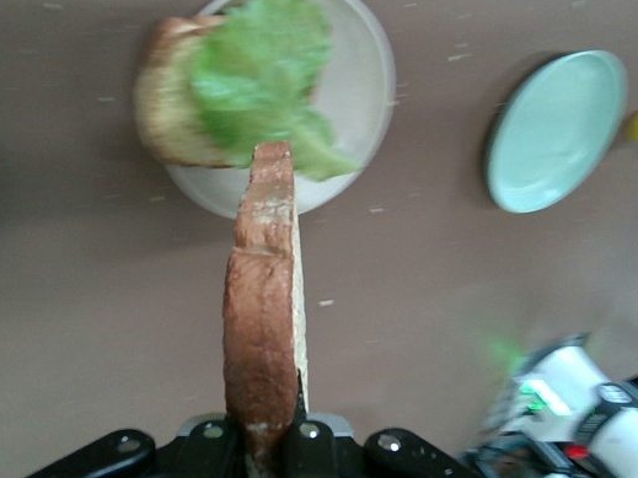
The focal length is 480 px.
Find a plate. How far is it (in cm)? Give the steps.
Position in the image: (556, 132)
Opposite edges: (503, 208), (607, 52)
Apparent size = √((607 − 503)² + (208 − 52)²) = 187 px
Physical size ≈ 20.3 cm
Distance from the camera = focal length × physical size / apparent size = 480 × 20.3 / 187 = 52.1 cm
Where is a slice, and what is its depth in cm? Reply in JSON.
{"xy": [263, 295], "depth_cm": 11.7}
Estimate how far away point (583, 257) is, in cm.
79.0
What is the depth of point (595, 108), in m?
0.572
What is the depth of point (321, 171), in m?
0.399
